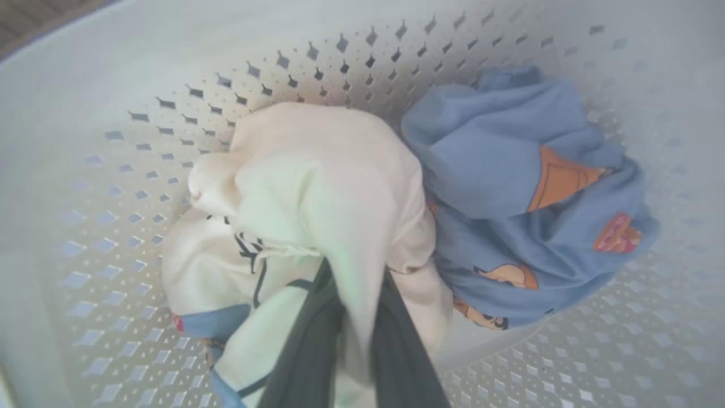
**Pick the farther one: the spot at pixel (504, 27) or the spot at pixel (369, 94).**
spot at pixel (369, 94)

**Pick the farther one: the spot at pixel (612, 392) or the spot at pixel (419, 40).**
spot at pixel (612, 392)

**distance from camera to the blue garment at (509, 226)? Answer in mm.**
132

**Give me the range from the camera to the spot at pixel (560, 271). Answer in mm.**
132

**camera to the spot at pixel (166, 262) distance pls
Answer in mm.**
142

**How far is the spot at pixel (137, 286) from where the picture was taken? Answer in mm.**
133

**Checking: how far is the blue garment at (509, 226) from the spot at pixel (137, 286)? Answer in mm.**
183

